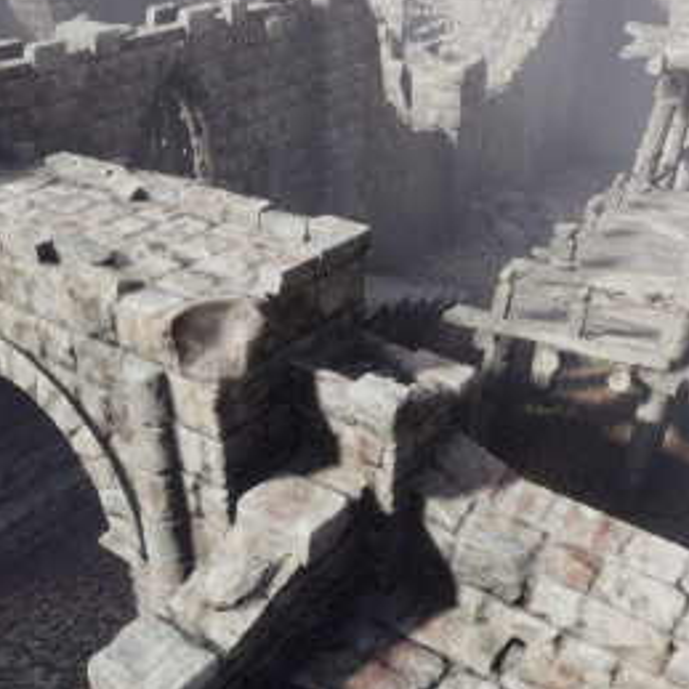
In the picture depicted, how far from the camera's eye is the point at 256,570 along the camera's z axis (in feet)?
21.9

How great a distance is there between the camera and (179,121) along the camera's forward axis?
45.5 ft

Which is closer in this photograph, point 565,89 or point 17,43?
point 17,43

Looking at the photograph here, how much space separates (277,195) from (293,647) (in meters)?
10.5

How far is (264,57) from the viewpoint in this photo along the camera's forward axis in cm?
1478

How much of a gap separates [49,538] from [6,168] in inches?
195

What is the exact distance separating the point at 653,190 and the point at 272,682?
46.1 feet

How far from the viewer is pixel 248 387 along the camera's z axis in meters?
6.99

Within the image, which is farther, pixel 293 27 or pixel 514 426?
pixel 293 27

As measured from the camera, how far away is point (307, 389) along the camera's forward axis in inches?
288

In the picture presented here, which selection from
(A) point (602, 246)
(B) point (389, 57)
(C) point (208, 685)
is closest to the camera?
(C) point (208, 685)

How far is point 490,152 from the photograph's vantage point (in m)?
23.8

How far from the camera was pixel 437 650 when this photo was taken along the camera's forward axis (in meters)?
7.19

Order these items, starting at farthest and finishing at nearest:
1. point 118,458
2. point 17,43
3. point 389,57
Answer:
point 389,57
point 17,43
point 118,458

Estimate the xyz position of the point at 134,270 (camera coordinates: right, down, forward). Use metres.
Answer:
(-1.87, -0.65, 7.45)

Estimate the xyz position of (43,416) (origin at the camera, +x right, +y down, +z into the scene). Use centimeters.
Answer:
(-397, 95, 1102)

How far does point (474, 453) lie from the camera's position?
7699 mm

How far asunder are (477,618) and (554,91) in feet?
74.9

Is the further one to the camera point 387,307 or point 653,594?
point 387,307

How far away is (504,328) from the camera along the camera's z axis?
1236cm

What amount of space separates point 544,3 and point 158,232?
21.0 meters

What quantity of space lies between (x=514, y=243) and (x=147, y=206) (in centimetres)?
1452

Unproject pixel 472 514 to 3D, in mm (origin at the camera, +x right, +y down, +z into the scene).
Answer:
(1088, 1477, 7373)
